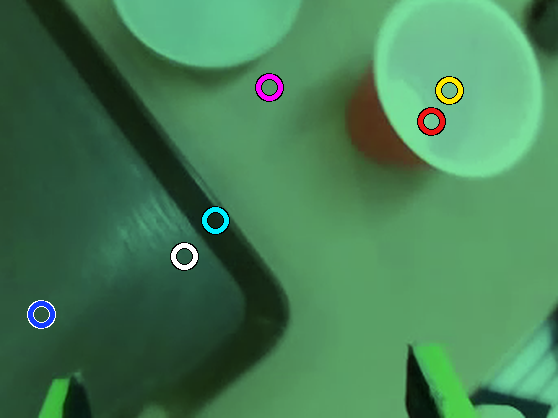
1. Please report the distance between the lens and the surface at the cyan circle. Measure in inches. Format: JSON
{"answer_in": 13.6}
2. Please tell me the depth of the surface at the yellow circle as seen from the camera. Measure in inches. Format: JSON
{"answer_in": 13.8}
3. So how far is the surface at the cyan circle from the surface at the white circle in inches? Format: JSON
{"answer_in": 1.3}
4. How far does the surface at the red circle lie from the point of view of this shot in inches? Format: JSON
{"answer_in": 14.6}
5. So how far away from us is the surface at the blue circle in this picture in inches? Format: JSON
{"answer_in": 13.2}
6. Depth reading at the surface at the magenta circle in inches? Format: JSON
{"answer_in": 14.8}
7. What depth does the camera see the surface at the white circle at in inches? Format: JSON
{"answer_in": 14.1}
